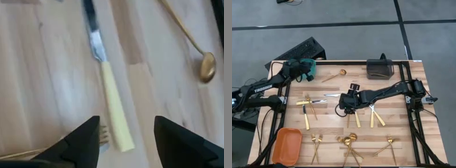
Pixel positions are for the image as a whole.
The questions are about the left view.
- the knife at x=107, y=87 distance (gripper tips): 127 millimeters
